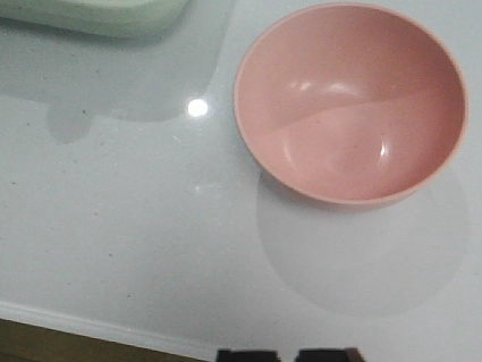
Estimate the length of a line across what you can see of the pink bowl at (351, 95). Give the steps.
True size ≈ 13.3 cm
Edges: (235, 103), (465, 103)
Apparent size = 465 − 235 = 230 px
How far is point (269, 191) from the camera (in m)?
0.371
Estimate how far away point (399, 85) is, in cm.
37.4
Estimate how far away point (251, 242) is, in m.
0.358
